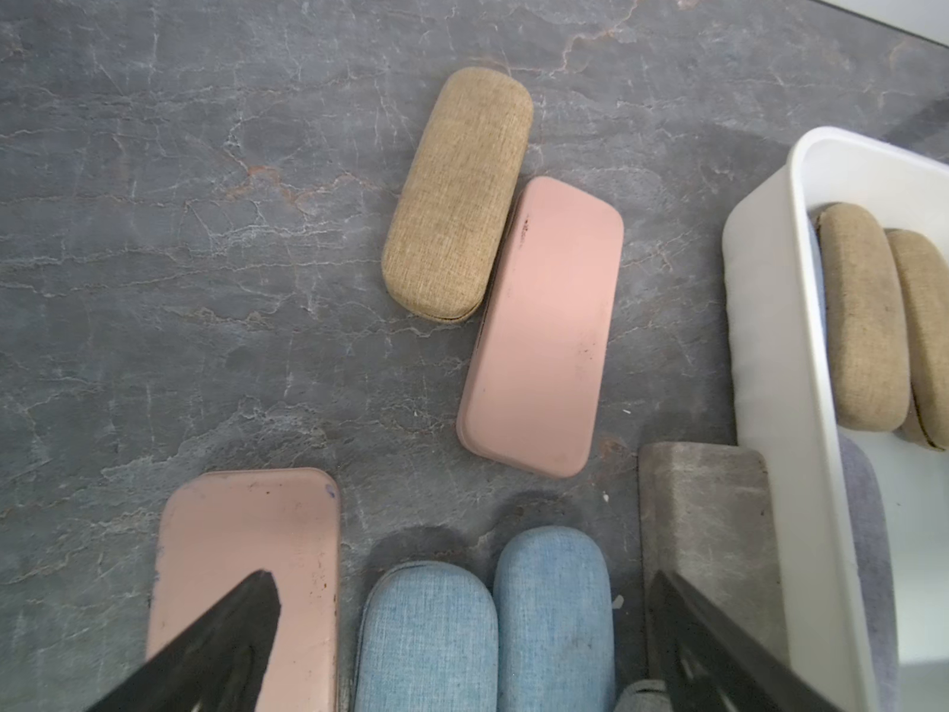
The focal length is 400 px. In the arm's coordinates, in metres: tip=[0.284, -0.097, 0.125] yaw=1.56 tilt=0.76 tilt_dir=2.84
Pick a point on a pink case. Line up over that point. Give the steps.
Pink case: at (530, 399)
Going straight down, the gripper lands at: (404, 522)
Gap right in the image ≈ 0.059 m
Gap up in the image ≈ 0.058 m
Image right, in the arm's axes = (cos(yaw), sin(yaw)) = (cos(1.56), sin(1.56)) = (0.011, 1.000)
Image up, in the arm's axes = (-sin(yaw), cos(yaw)) = (-1.000, 0.011)
Move = gap right * image right + gap up * image up = 0.059 * (0.011, 1.000) + 0.058 * (-1.000, 0.011) = (-0.057, 0.060) m
Target = tip + move = (0.284, -0.097) + (-0.057, 0.060) = (0.227, -0.037) m
Length of the move = sqrt((-0.057)^2 + 0.060^2) = 0.083 m
Lined up already (within 0.02 m)? 0.083 >= 0.02, so no
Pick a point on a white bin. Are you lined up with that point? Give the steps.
White bin: at (933, 508)
Going straight down, the gripper lands at: (404, 522)
Gap right in the image ≈ 0.399 m
Gap up in the image ≈ -0.002 m
Image right, in the arm's axes = (cos(yaw), sin(yaw)) = (cos(1.56), sin(1.56)) = (0.011, 1.000)
Image up, in the arm's axes = (-sin(yaw), cos(yaw)) = (-1.000, 0.011)
Move = gap right * image right + gap up * image up = 0.399 * (0.011, 1.000) + (-0.002) * (-1.000, 0.011) = (0.006, 0.399) m
Target = tip + move = (0.284, -0.097) + (0.006, 0.399) = (0.290, 0.302) m
Length of the move = sqrt(0.006^2 + 0.399^2) = 0.399 m
Lined up (within 0.02 m)? 0.399 >= 0.02, so no
